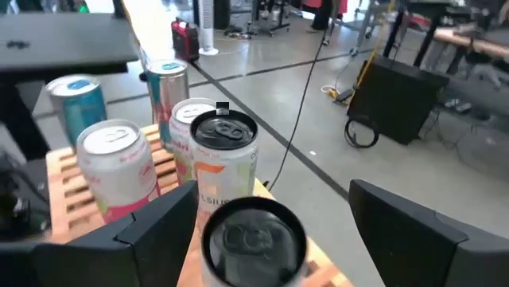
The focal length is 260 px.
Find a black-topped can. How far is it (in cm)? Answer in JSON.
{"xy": [253, 234], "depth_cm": 13.4}
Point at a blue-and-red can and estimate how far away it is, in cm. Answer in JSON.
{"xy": [167, 71], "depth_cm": 33.8}
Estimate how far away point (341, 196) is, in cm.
170.9
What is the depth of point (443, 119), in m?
2.553
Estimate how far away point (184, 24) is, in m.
3.232
